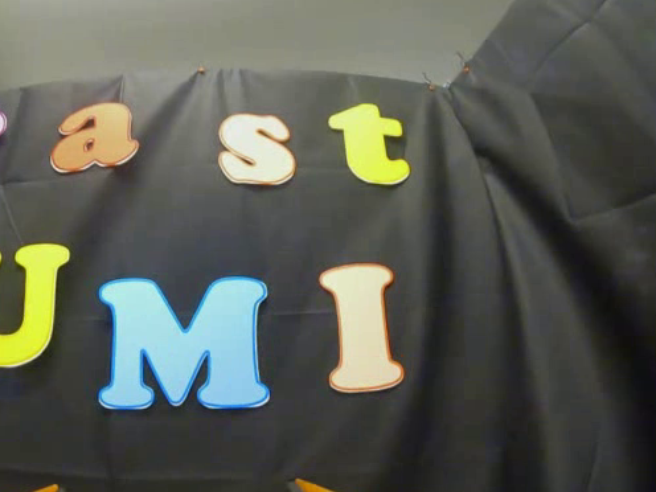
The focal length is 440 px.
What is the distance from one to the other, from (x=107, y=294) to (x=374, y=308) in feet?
1.866

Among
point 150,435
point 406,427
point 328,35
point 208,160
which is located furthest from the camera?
point 328,35

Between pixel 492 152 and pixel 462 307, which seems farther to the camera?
pixel 492 152

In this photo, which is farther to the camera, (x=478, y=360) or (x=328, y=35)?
(x=328, y=35)

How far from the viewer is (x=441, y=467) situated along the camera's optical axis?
756 mm

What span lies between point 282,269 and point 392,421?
435 mm

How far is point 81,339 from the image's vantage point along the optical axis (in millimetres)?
725

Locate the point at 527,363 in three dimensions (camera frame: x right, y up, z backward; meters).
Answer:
(0.422, -0.231, -0.765)

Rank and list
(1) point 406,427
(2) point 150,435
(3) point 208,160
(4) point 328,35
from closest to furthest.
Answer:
(2) point 150,435 → (1) point 406,427 → (3) point 208,160 → (4) point 328,35

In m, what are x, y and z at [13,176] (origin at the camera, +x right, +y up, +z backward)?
(-0.735, 0.229, -0.818)

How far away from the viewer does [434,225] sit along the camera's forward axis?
104.0 centimetres

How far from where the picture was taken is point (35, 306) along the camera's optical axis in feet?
2.359

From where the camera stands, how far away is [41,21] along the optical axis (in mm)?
1803

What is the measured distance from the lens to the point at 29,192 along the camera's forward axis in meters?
0.816

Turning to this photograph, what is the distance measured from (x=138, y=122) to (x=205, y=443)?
0.896m

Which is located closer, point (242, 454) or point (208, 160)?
point (242, 454)

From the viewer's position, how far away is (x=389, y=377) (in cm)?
85.2

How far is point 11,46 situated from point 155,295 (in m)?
2.486

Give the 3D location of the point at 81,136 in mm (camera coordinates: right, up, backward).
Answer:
(-592, 343, -921)

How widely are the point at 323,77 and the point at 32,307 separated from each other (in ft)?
3.596

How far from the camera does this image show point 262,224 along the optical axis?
3.084 feet

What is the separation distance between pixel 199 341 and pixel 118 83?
0.860 meters

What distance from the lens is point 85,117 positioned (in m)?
0.949
